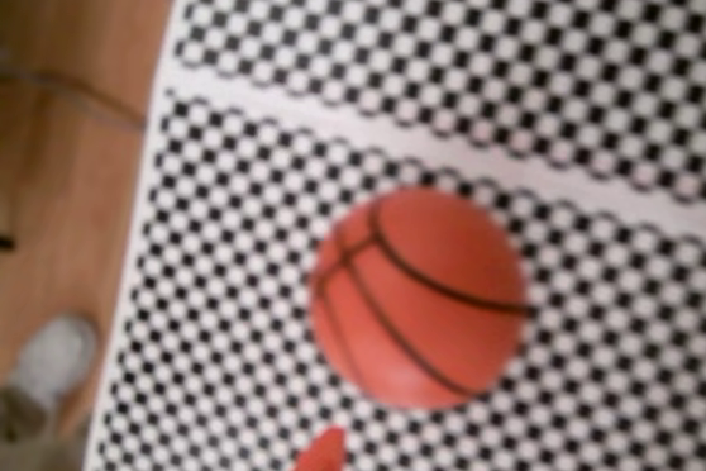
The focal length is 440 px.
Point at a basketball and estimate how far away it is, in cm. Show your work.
Position in the image: (418, 298)
Edges: (420, 188), (420, 407)
Size in pixels = 407 - 188 = 219 px
True size ~ 5.5 cm
Depth = focal length * true size / size in pixels = 440 * 5.5 / 219 = 11.1 cm
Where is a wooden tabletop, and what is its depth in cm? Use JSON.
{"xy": [76, 170], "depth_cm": 93.2}
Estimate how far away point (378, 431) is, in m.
0.170
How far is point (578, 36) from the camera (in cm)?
14.5
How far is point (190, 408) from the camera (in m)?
0.180
